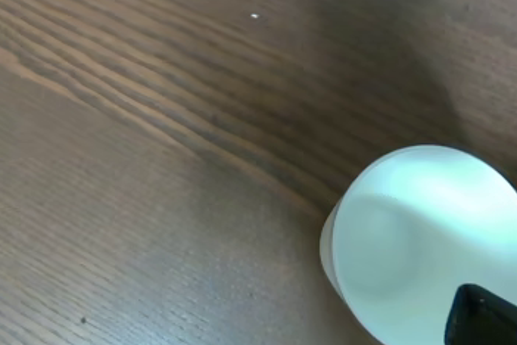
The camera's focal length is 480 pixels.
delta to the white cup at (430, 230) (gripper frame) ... 113mm to the right, 78mm down, 130mm forward
